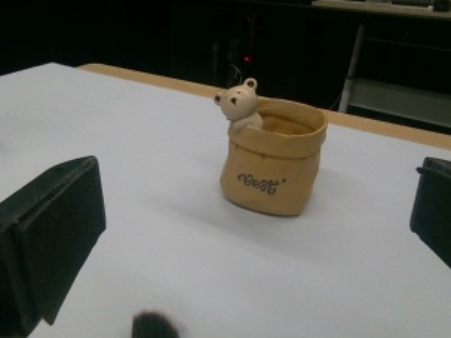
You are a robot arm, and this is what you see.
how wide would u say the cup is
I need it in centimeters. Number only.
7.2
What's the depth to the cup, in centimeters? Number only.
23.9
